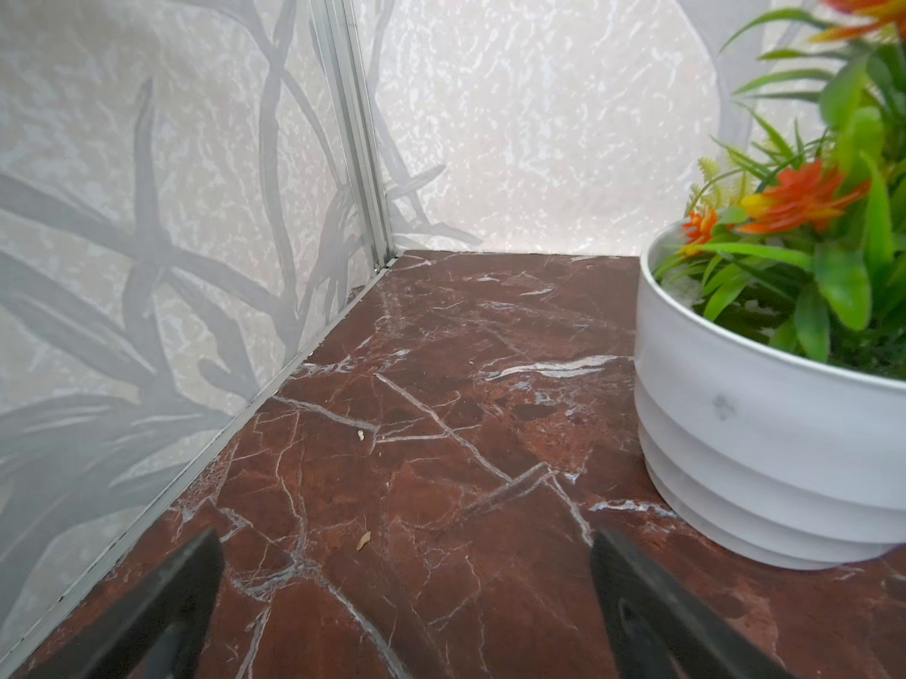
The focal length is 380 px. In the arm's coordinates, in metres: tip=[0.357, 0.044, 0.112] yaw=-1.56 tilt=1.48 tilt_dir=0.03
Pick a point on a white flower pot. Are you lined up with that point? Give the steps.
White flower pot: pixel (782, 434)
Spot straight below the gripper: below the image
Error right in the image ≈ 0.118 m
Error up in the image ≈ 0.032 m
Image right, in the arm's axes = (cos(yaw), sin(yaw)) = (cos(-1.56), sin(-1.56)) = (0.011, -1.000)
Image up, in the arm's axes = (-sin(yaw), cos(yaw)) = (1.000, 0.011)
Move = error right × image right + error up × image up = 0.118 × (0.011, -1.000) + 0.032 × (1.000, 0.011) = (0.033, -0.118) m
New position = tip + move = (0.357, 0.044) + (0.033, -0.118) = (0.390, -0.074) m
Length of the move = √(0.033² + (-0.118)²) = 0.123 m
Lined up (within 0.02 m)? 0.123 ≥ 0.02, so no
